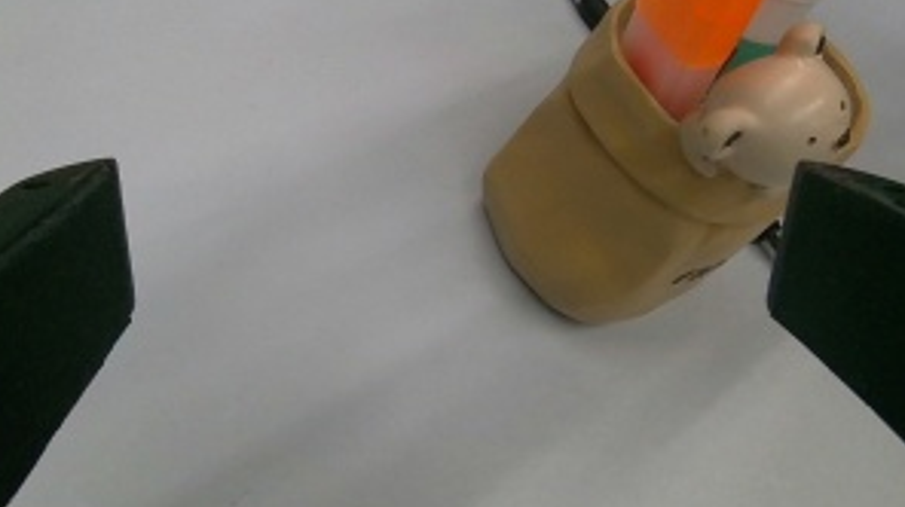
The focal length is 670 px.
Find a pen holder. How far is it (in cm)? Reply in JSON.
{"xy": [619, 227], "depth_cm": 16.8}
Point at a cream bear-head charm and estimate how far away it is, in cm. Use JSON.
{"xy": [768, 123], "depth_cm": 12.7}
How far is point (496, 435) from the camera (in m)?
0.178
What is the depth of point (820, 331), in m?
0.086
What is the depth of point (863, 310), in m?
0.079
